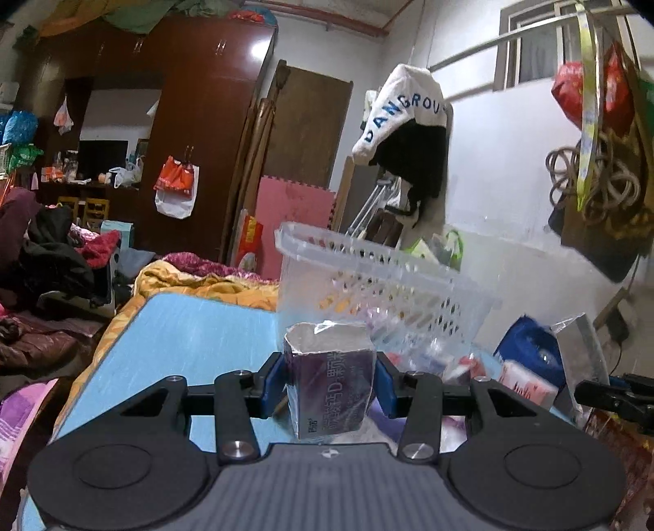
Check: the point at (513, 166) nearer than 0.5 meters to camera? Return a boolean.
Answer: False
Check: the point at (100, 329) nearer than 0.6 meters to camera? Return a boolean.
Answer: False
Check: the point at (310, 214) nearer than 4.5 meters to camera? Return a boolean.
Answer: True
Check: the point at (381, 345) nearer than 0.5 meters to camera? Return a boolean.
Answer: True
